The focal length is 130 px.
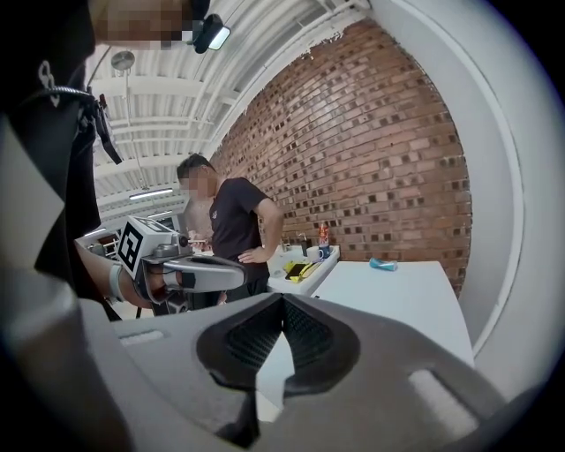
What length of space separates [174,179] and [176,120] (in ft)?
8.71

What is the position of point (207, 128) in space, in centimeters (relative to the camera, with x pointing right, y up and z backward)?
(-135.1, 171.1, -186.1)

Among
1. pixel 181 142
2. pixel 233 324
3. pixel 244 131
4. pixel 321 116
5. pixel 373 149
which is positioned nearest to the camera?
pixel 233 324

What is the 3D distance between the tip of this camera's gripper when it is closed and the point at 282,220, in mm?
557

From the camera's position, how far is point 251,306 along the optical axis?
0.08 metres

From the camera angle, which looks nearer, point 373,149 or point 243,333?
point 243,333

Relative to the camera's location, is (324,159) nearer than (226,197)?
No

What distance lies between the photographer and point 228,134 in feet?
5.32

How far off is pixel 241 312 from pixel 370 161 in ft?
2.98

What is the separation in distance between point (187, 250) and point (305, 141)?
41.04 inches

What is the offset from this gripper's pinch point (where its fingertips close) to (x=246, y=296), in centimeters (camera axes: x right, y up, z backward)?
(-19.4, -33.4, -56.0)

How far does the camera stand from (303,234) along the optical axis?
3.746ft

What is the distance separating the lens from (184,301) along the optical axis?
0.16m

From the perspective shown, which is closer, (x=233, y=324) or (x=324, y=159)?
(x=233, y=324)

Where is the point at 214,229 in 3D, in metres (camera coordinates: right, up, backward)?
(-0.409, -0.028, -0.745)

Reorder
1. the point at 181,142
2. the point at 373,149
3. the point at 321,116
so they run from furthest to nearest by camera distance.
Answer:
the point at 181,142 > the point at 321,116 > the point at 373,149

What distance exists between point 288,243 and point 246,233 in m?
0.63

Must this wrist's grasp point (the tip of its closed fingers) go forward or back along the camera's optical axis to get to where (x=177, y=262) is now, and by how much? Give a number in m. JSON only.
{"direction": "forward", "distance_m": 0.036}

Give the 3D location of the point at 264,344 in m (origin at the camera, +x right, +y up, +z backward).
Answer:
(-0.014, -0.087, -0.077)

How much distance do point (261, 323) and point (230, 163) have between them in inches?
78.97

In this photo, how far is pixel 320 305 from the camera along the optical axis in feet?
0.28

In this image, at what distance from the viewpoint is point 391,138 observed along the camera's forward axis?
543mm

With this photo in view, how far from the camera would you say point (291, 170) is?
3.495 feet

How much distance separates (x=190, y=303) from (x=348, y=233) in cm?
92.0

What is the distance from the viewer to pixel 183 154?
2.31 meters

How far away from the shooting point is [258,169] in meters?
1.34

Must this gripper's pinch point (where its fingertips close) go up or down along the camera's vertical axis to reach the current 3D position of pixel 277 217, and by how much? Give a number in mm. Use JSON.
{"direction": "up", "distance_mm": 90}
